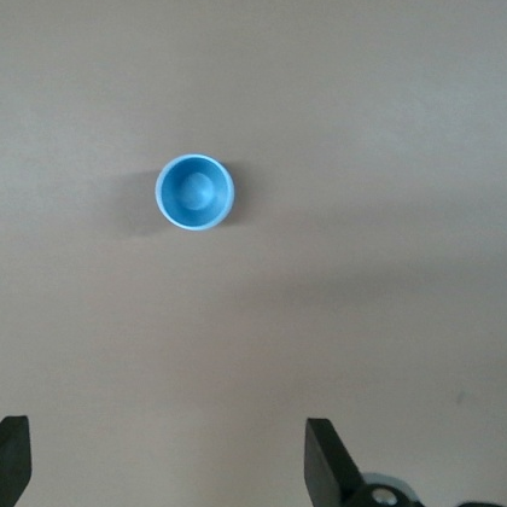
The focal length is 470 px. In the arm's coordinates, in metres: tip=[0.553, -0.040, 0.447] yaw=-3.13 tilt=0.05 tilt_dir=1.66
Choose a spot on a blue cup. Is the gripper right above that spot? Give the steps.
Blue cup: pixel (194, 186)
Going straight down, the gripper lands at: (187, 270)
Error right in the picture ≈ 0.011 m
Error up in the picture ≈ 0.106 m
Picture right, in the arm's axes = (cos(yaw), sin(yaw)) = (cos(-3.13), sin(-3.13)) = (-1.000, -0.012)
Picture up, in the arm's axes = (-sin(yaw), cos(yaw)) = (0.012, -1.000)
Move = error right * picture right + error up * picture up = 0.011 * (-1.000, -0.012) + 0.106 * (0.012, -1.000) = (-0.010, -0.106) m
New position = tip + move = (0.553, -0.040) + (-0.010, -0.106) = (0.543, -0.146) m
Distance to move = sqrt((-0.010)^2 + (-0.106)^2) = 0.106 m
Lined up (within 0.02 m)? 0.106 >= 0.02, so no
